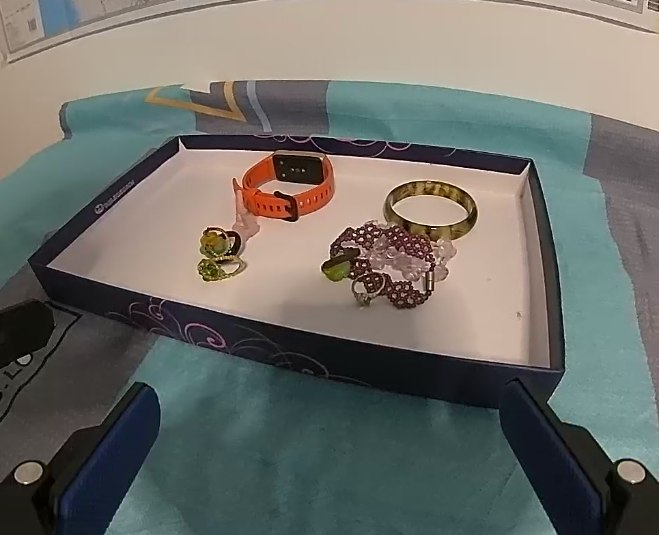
closest to lens, the spot at (248, 4) or the spot at (99, 336) ... The spot at (99, 336).
closer to viewer the spot at (255, 102) vs the spot at (201, 145) ... The spot at (201, 145).
the spot at (190, 228) depth value ... 28.2 centimetres.
